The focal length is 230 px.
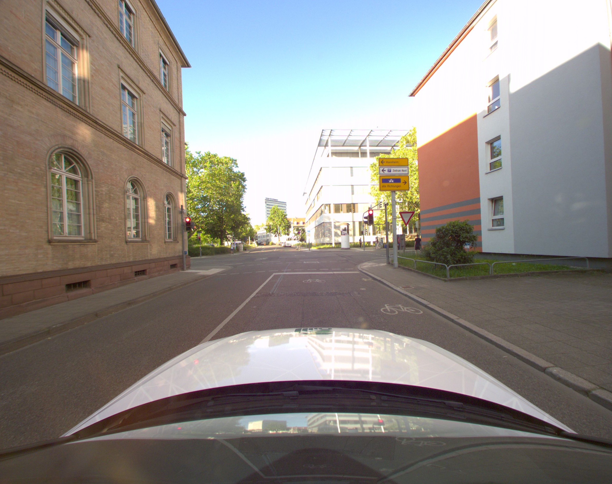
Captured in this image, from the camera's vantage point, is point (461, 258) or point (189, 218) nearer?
point (461, 258)

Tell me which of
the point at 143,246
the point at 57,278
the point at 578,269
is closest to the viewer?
the point at 57,278

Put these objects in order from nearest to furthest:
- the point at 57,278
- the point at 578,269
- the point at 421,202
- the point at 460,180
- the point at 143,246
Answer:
the point at 57,278, the point at 578,269, the point at 143,246, the point at 460,180, the point at 421,202

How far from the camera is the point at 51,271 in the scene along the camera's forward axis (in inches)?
252

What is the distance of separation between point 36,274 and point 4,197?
6.37 feet

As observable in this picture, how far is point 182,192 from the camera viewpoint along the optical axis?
14.5 meters

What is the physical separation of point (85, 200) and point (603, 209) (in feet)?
55.4

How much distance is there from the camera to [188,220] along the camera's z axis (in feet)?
45.9

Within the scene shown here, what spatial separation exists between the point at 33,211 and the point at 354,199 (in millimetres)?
45436

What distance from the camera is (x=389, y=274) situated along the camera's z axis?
9794 millimetres

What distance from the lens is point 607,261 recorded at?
7410mm

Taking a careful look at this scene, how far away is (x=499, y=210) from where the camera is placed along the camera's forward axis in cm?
1128

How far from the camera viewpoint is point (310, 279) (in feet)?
30.6

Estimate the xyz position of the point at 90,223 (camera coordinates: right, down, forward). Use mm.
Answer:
(-7475, -566, 7780)

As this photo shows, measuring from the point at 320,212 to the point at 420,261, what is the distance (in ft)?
137

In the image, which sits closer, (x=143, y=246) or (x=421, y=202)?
(x=143, y=246)

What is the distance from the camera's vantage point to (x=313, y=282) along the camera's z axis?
8.72 metres

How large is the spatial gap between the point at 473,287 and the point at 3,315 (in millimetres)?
11557

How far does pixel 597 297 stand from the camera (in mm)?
4839

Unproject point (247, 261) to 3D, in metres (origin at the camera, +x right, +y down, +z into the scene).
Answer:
(-5.50, 1.79, 20.00)

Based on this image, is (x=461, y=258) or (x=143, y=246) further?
(x=143, y=246)

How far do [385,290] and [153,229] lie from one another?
1117 cm

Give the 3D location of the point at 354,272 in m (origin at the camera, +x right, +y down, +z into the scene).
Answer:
(2.16, 1.55, 11.28)
